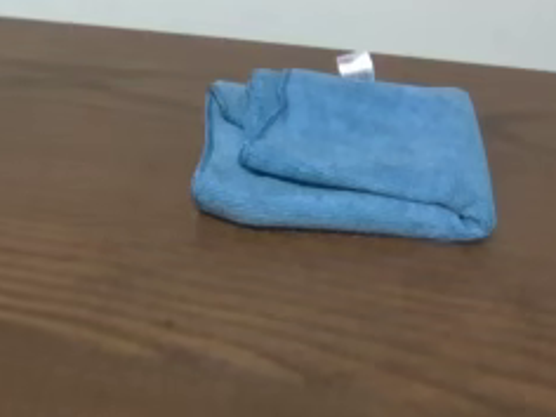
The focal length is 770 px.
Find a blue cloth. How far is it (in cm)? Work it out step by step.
Position in the image: (335, 154)
Edges: (206, 142), (485, 163)
Size in the image = sqrt((485 - 206)^2 + (163 - 142)^2) = 280 px
Physical size: about 15.5 cm
Depth = focal length * physical size / size in the image = 770 * 15.5 / 280 = 42.6 cm
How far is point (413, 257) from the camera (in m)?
0.390
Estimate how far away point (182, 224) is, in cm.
41.1
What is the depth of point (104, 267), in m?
0.379
